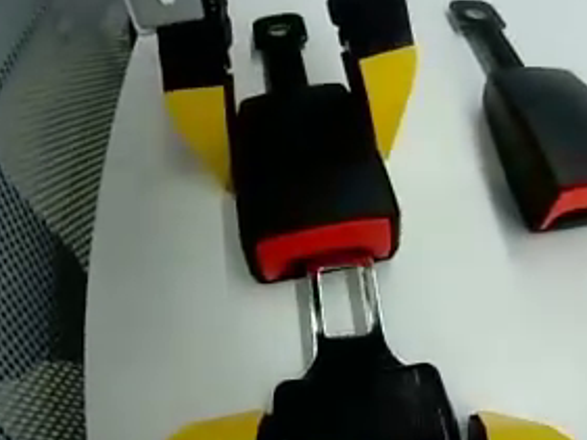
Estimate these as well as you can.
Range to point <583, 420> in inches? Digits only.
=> 4.4
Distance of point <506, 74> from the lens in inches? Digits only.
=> 6.4
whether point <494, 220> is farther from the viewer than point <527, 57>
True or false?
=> False
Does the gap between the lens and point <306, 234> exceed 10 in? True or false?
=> False
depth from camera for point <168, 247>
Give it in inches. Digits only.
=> 6.5
